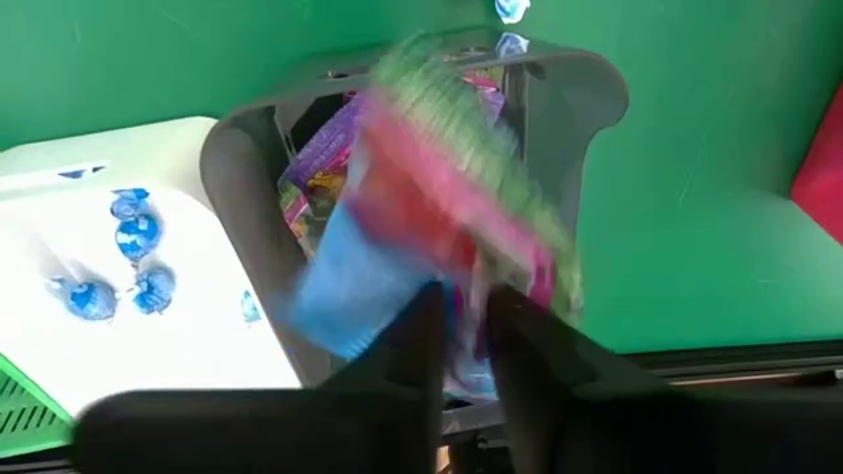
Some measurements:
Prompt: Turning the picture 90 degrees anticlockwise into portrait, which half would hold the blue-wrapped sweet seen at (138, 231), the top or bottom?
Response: Bottom

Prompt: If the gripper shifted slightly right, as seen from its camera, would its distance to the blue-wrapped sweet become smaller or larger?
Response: Larger

